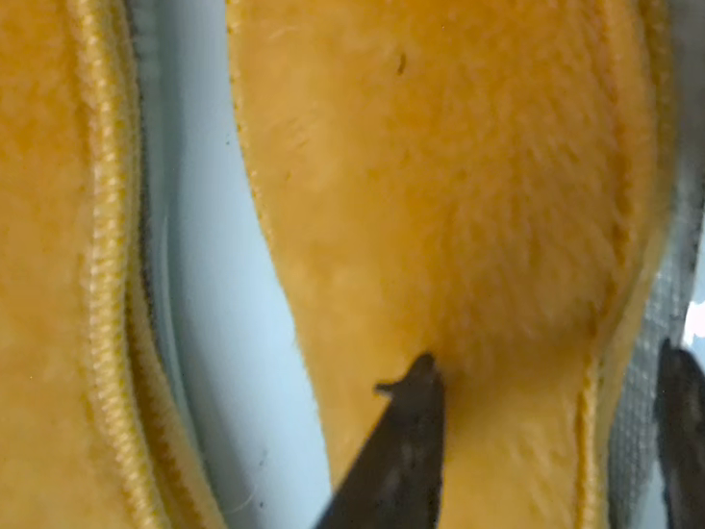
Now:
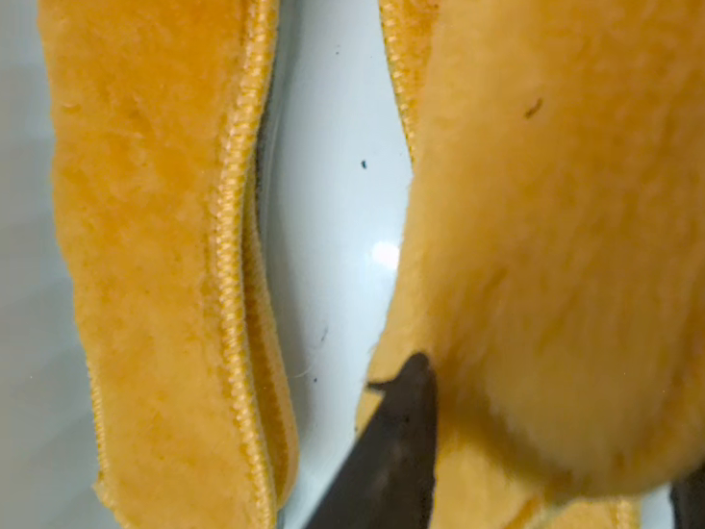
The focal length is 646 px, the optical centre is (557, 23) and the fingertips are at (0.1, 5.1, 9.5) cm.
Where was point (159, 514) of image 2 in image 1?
out of view
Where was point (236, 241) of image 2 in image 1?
[125, 393]
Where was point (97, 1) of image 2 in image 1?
out of view
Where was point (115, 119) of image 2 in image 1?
out of view
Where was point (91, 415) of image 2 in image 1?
out of view
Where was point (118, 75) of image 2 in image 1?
out of view
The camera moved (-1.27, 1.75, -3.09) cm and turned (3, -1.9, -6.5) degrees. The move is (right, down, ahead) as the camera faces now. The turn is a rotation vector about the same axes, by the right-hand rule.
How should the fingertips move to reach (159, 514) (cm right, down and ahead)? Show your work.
Same point in image 1: out of view, so can't triangulate
Depth by eye ~ 19.3 cm
Right of the camera ~ -11.9 cm
Down from the camera ~ 13.7 cm
Offset = (right, down, depth) - fingertips = (-11.9, 13.7, 19.3) - (0.1, 5.1, 9.5) = (-12.0, 8.6, 9.8) cm
Between the fingers? no
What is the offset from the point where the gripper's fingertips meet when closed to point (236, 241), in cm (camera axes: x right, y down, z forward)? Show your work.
Same point in image 1: (125, 393)
Lens distortion: small
Without the rotation = (125, 393) rotated by (-3, 1.9, 6.5) degrees = (102, 379)
Parallax in y = 379 - 241 = 138 px
Pixels from centre = 379 - 23 = 356 px
Depth = (focal length * move down - pixels from centre * move ahead) / parallax = (646 * 1.75 - 356 * (-3.09)) / 138 = (1130.5 - (-1100.04)) / 138 = 2230.54 / 138 = 16.2 cm
Right of the camera ~ -8.0 cm
Down from the camera ~ 5.1 cm
Offset = (right, down, depth) - fingertips = (-8.0, 5.1, 16.2) - (0.1, 5.1, 9.5) = (-8.1, 0.0, 6.7) cm
Between the fingers? no
